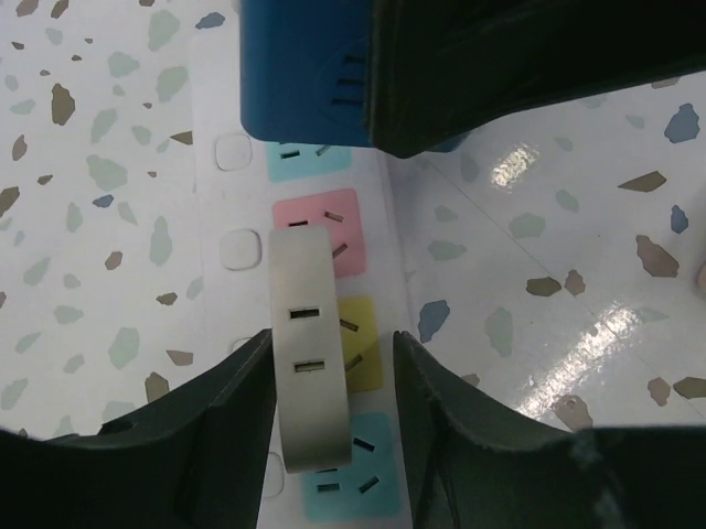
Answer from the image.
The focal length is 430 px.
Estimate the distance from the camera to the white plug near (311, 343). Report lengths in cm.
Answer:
approximately 10.9 centimeters
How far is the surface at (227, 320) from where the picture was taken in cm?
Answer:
approximately 19.5 centimeters
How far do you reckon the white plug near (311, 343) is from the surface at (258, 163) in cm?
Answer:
approximately 12.4 centimeters
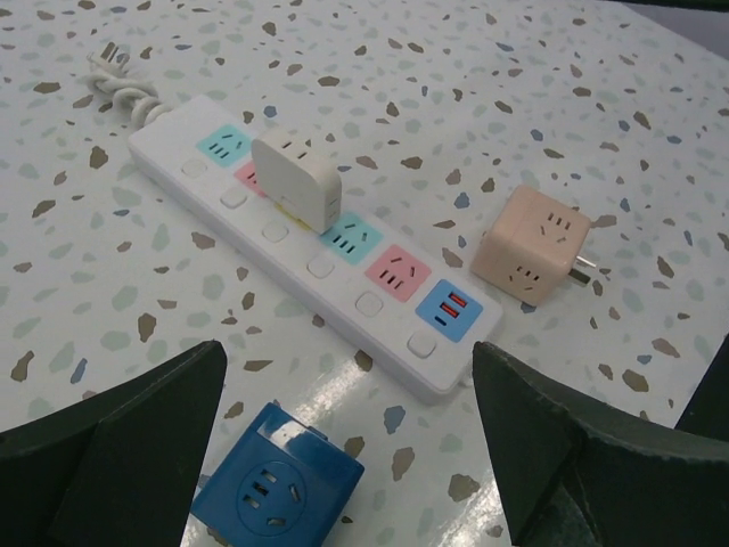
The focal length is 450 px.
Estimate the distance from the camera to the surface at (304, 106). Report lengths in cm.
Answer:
approximately 41.3 centimeters
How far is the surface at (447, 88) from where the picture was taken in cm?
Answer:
approximately 44.8 centimeters
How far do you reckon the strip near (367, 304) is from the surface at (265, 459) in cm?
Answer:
approximately 11.3 centimeters
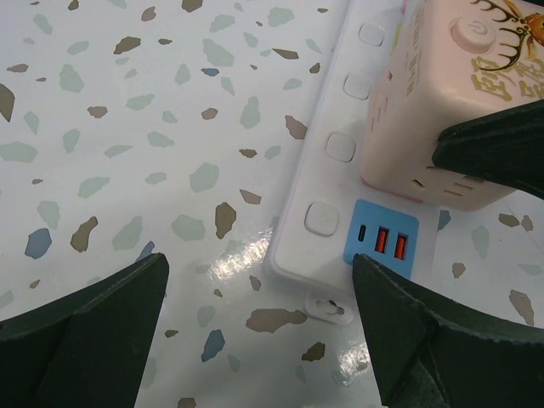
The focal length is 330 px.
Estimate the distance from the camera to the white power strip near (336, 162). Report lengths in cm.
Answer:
approximately 17.0 centimeters
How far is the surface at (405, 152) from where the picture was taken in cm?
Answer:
approximately 11.3 centimeters
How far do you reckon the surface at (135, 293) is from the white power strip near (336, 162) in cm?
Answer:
approximately 11.0 centimeters
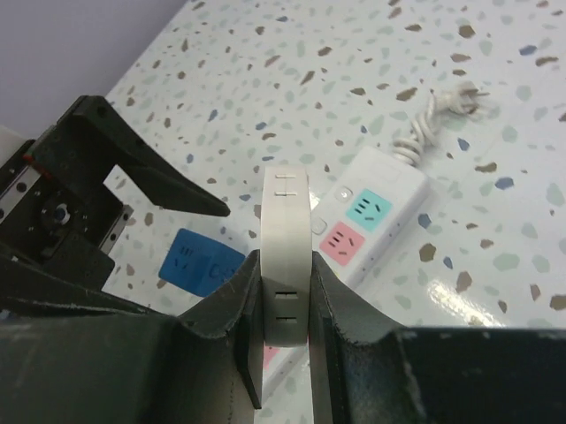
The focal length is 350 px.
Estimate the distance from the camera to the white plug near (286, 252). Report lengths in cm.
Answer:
approximately 10.9 centimeters
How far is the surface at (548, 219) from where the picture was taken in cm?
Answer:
approximately 30.6 centimeters
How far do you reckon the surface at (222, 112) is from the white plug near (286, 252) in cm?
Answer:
approximately 43.9 centimeters
